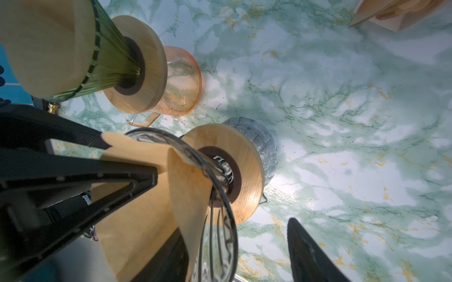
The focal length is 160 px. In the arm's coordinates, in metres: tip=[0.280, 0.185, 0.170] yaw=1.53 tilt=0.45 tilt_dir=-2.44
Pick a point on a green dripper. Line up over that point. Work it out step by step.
Green dripper: at (107, 66)
Going straight down, the gripper lands at: (237, 226)
Error right in the picture ≈ -0.118 m
Error up in the picture ≈ 0.099 m
Picture right, in the arm's axes = (cos(yaw), sin(yaw)) = (cos(1.53), sin(1.53)) = (0.041, 0.999)
Picture up, in the arm's axes = (-sin(yaw), cos(yaw)) = (-0.999, 0.041)
Move = error right × picture right + error up × picture up = -0.118 × (0.041, 0.999) + 0.099 × (-0.999, 0.041) = (-0.104, -0.114) m
Goal = tip + move = (0.280, 0.185) + (-0.104, -0.114) = (0.176, 0.071) m
Distance to move = √((-0.104)² + (-0.114)²) = 0.154 m
Lined up before moving (within 0.02 m)? 0.154 ≥ 0.02, so no
